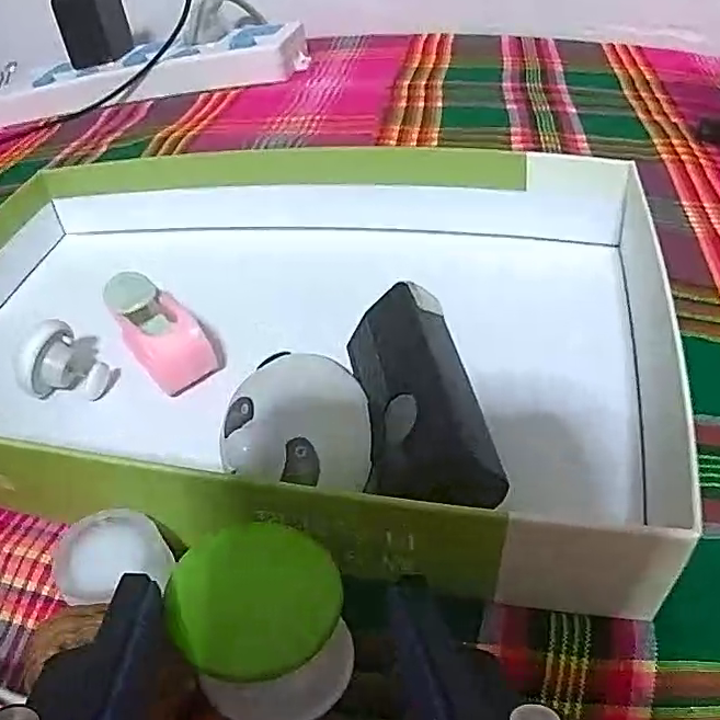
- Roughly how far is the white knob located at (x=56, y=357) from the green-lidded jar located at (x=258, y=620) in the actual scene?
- Roughly 12.4 centimetres in a straight line.
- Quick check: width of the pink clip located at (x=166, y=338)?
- Probably around 2.2 centimetres.
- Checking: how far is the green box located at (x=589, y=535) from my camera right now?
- 11.1 centimetres or so.
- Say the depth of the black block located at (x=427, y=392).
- It's about 15.1 centimetres away.
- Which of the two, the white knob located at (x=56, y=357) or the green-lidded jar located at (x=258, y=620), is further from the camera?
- The white knob, it's more distant.
